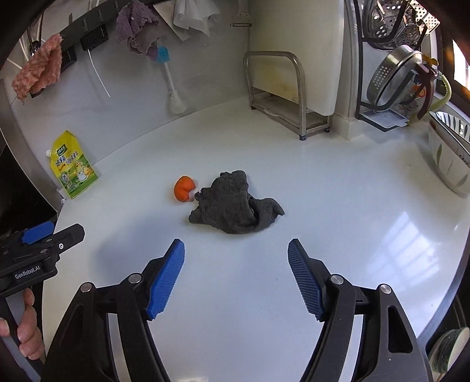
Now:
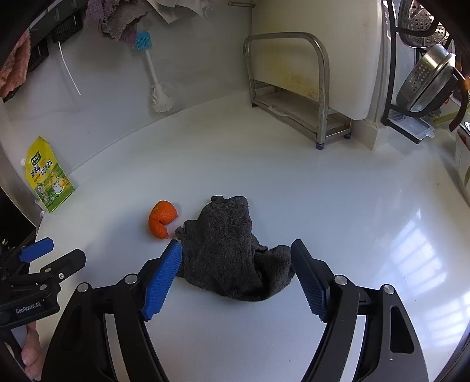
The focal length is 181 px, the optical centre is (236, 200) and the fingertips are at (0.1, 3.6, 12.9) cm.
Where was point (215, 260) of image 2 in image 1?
[223, 204]
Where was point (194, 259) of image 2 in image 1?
[209, 207]
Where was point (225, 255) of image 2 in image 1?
[230, 201]
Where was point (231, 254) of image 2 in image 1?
[234, 200]
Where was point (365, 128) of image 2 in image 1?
[340, 122]
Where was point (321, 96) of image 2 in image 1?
[300, 99]
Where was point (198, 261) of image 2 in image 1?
[212, 208]
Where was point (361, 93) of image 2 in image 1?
[327, 95]
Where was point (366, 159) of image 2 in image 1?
[342, 147]
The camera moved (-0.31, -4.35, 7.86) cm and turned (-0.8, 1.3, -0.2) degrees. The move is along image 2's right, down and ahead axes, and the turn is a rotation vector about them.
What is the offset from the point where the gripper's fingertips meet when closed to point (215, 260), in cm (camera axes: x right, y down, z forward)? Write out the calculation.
Match in image 1: (223, 204)
Lens distortion: small
With the camera's turn undone = (223, 204) rotated by (0.8, -1.3, 0.2) degrees = (219, 201)
Parallax in y = 201 - 260 = -59 px
Pixels from centre = 201 - 200 = 1 px
Depth = (focal length × move down - pixels from centre × move ahead) / parallax = (181 × (-4.35) - 1 × 7.86) / (-59) = (-787.35 - 7.86) / (-59) = -795.21 / (-59) = 13.5 cm
Right of the camera ≈ -1.6 cm
Down from the camera ≈ 4.7 cm
From the fingertips = (right, down, depth) - fingertips = (-1.6, 4.7, 13.5) - (0.1, 3.6, 12.9) = (-1.7, 1.1, 0.6) cm
Would the fingertips close on that exact spot? maybe
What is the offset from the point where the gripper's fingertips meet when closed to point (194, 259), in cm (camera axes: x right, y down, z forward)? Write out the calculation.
Match in image 1: (209, 207)
Lens distortion: small
With the camera's turn undone = (209, 207) rotated by (0.8, -1.3, 0.2) degrees = (205, 204)
Parallax in y = 204 - 259 = -55 px
Pixels from centre = 204 - 200 = 4 px
Depth = (focal length × move down - pixels from centre × move ahead) / parallax = (181 × (-4.35) - 4 × 7.86) / (-55) = (-787.35 - 31.44) / (-55) = -818.79 / (-55) = 14.9 cm
Right of the camera ≈ -3.6 cm
Down from the camera ≈ 5.2 cm
From the fingertips = (right, down, depth) - fingertips = (-3.6, 5.2, 14.9) - (0.1, 3.6, 12.9) = (-3.7, 1.6, 2.0) cm
Would the fingertips close on that exact spot? no
